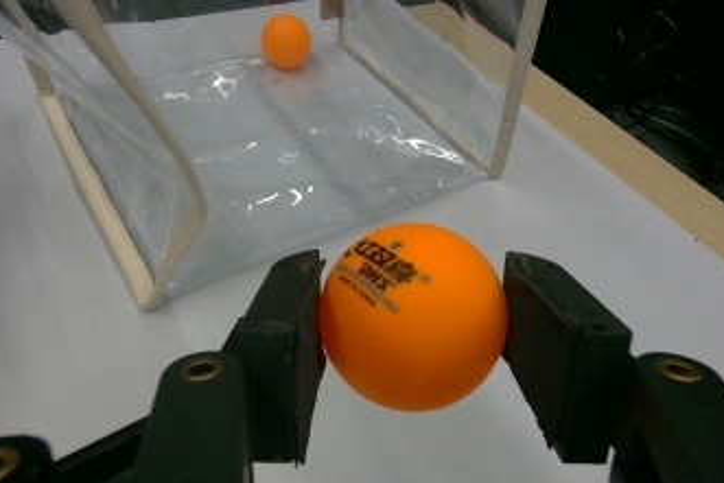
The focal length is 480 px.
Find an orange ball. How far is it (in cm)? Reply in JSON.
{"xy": [414, 300], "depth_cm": 7.1}
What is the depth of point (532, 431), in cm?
22.5
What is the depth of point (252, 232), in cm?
27.9
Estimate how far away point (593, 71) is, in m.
1.455
